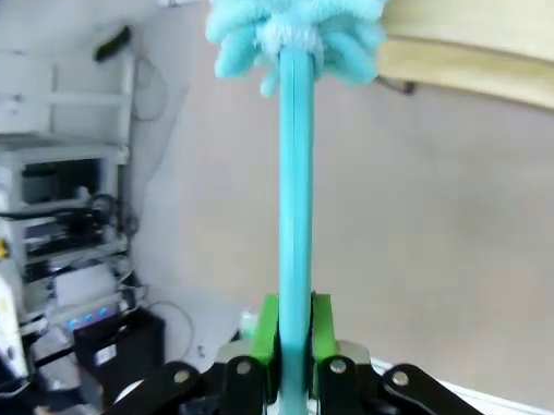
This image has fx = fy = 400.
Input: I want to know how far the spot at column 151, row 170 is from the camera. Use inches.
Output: It's about 79.9 in away.
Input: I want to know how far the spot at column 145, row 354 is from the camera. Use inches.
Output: It's about 80.7 in away.
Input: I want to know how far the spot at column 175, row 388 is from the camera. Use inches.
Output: It's about 3.9 in away.
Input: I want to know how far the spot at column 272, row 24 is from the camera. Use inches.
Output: It's about 4.6 in away.
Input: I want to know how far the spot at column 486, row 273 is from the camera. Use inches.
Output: It's about 18.7 in away.
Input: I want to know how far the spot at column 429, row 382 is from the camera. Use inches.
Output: It's about 3.7 in away.
